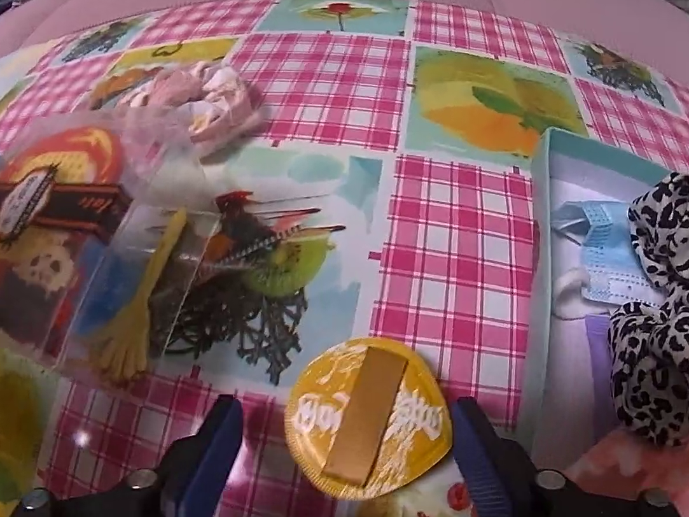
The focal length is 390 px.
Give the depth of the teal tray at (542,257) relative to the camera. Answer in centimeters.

It's 12.8 centimeters away.

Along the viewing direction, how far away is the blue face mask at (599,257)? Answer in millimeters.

It's 135 millimeters away.

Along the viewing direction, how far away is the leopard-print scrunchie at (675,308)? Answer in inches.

The camera is 3.5 inches from the leopard-print scrunchie at (675,308).

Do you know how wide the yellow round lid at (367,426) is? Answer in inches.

I'd estimate 1.9 inches.

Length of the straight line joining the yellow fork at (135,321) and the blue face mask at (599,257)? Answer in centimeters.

I'd say 19.1 centimeters.

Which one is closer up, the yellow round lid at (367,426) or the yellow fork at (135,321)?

The yellow round lid is closest.

